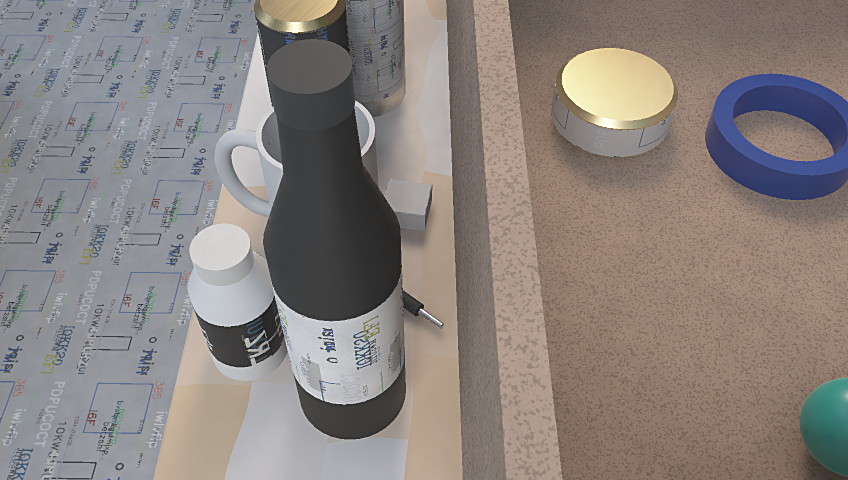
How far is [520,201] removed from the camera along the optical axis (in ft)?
0.881

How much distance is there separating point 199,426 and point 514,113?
269 millimetres

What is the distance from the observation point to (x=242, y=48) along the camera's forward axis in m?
2.128

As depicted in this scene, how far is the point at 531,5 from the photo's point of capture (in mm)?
699

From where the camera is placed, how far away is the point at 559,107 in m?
0.583

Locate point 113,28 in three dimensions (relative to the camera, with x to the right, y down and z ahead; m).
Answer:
(-0.808, -0.550, 2.180)

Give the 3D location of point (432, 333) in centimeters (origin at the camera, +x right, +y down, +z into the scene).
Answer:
(0.5, 5.5, 49.7)

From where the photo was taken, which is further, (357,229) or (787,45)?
(787,45)

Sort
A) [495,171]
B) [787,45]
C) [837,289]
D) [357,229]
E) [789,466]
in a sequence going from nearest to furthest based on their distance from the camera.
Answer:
[495,171]
[357,229]
[789,466]
[837,289]
[787,45]

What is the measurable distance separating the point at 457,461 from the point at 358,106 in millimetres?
202

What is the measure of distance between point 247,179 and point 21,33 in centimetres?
190.2

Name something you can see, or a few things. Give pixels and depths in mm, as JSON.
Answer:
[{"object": "block", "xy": [410, 202], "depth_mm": 542}, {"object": "bottle", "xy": [333, 250], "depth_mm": 338}]

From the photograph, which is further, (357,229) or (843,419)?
(843,419)

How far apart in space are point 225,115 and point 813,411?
1725 millimetres

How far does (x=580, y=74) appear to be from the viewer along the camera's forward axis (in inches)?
23.17

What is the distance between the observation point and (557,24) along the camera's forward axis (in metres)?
0.682

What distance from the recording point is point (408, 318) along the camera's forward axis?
504 millimetres

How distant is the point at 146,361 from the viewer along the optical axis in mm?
1547
